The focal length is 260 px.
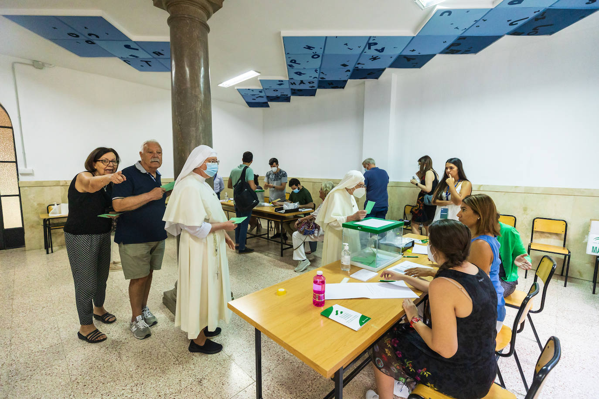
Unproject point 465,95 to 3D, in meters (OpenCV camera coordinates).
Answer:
(3.09, -1.94, 4.75)

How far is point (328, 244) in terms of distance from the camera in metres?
2.77

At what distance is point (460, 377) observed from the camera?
1.24 m

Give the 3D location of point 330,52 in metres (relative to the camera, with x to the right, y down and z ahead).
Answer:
(0.54, -2.57, 4.47)

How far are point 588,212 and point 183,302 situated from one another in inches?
216

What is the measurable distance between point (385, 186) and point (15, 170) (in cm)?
703

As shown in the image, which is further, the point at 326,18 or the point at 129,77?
the point at 129,77

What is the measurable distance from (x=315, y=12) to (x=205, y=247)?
3.30 metres

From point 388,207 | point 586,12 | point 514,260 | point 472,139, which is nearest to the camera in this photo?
point 514,260

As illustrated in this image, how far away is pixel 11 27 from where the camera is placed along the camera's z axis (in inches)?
147

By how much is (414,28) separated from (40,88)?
680 centimetres

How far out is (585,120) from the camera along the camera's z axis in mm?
3742

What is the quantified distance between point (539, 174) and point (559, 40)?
79.2 inches

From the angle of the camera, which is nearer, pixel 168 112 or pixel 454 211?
pixel 454 211

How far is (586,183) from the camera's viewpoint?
378 centimetres

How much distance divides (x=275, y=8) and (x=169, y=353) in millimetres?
4049

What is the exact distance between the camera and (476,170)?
185 inches

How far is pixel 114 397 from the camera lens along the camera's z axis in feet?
5.95

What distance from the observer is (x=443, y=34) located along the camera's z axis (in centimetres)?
380

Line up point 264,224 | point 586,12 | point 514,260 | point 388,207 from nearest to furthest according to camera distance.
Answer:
point 514,260
point 586,12
point 388,207
point 264,224

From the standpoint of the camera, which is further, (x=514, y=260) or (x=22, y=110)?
(x=22, y=110)

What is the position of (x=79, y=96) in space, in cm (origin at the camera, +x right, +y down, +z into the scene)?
(-463, -216, 536)

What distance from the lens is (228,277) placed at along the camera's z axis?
229 cm
